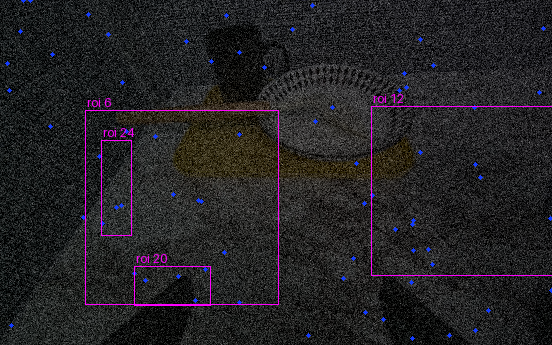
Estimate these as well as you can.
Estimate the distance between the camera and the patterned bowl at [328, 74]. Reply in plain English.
Relative to the camera, the patterned bowl at [328, 74] sits at a depth of 31.8 cm.
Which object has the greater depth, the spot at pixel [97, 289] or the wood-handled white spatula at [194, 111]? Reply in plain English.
In terms of distance to the camera, between the spot at pixel [97, 289] and the wood-handled white spatula at [194, 111] the larger belongs to the wood-handled white spatula at [194, 111].
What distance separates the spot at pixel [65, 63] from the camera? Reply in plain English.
The spot at pixel [65, 63] is at a depth of 27.9 cm.
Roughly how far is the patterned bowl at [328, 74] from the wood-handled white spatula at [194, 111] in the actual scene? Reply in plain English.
The segment joining the patterned bowl at [328, 74] and the wood-handled white spatula at [194, 111] has a length of 21.7 cm.
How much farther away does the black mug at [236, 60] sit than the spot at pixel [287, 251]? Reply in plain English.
The difference in camera distance, the black mug at [236, 60] minus the spot at pixel [287, 251], is 7.3 cm.
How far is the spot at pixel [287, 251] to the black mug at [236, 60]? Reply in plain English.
The distance of the spot at pixel [287, 251] from the black mug at [236, 60] is about 23.1 cm.
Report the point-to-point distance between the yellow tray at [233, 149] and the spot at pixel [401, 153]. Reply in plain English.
A string stretched from the yellow tray at [233, 149] to the spot at pixel [401, 153] would measure 21.4 cm.
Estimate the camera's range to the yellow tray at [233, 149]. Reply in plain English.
Relative to the camera, the yellow tray at [233, 149] sits at a depth of 26.0 cm.
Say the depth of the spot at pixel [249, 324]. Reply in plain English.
From where the picture was taken, the spot at pixel [249, 324] is about 14.9 cm away.
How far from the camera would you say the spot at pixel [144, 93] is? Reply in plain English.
Seen from the camera, the spot at pixel [144, 93] lies at a depth of 38.7 cm.
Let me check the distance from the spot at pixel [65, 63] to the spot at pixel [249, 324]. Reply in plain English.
The 3D distance between the spot at pixel [65, 63] and the spot at pixel [249, 324] comes to 40.9 cm.
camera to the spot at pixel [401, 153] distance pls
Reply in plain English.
From the look of it, the spot at pixel [401, 153] is 24.0 cm from the camera.
